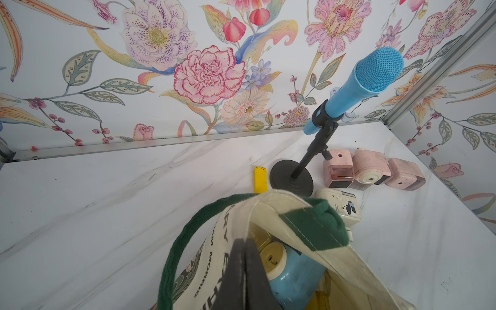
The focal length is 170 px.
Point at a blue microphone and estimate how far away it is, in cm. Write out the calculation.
Pixel: (376, 71)
Edges: (353, 68), (372, 95)
Size in the image = sqrt((372 - 353)^2 + (95 - 68)^2) = 33 px
Real size ≈ 4.1 cm
Distance = focal length * real size / size in the image = 170 * 4.1 / 33 = 21.1 cm
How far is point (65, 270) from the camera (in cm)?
26.7
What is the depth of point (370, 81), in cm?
22.0
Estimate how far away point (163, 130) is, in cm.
44.6
